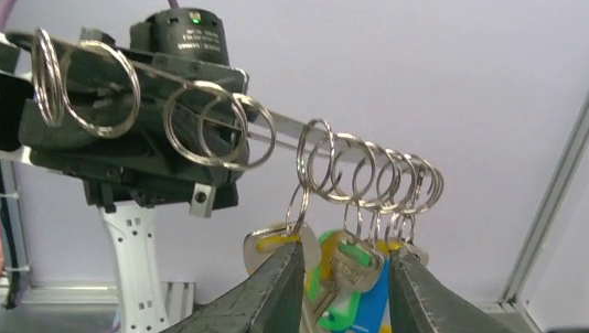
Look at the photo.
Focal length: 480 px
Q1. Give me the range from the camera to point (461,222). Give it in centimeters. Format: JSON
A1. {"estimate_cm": 97.1}

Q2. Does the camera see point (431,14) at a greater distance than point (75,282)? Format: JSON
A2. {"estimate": false}

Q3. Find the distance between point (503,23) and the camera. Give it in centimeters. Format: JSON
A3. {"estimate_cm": 79.4}

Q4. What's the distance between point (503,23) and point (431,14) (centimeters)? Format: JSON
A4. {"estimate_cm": 13.3}

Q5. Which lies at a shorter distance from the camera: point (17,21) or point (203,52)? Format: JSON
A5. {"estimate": "point (203,52)"}

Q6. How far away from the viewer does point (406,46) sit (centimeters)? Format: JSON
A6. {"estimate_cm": 79.7}

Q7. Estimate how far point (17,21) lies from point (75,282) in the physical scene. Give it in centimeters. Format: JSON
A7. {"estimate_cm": 45.9}

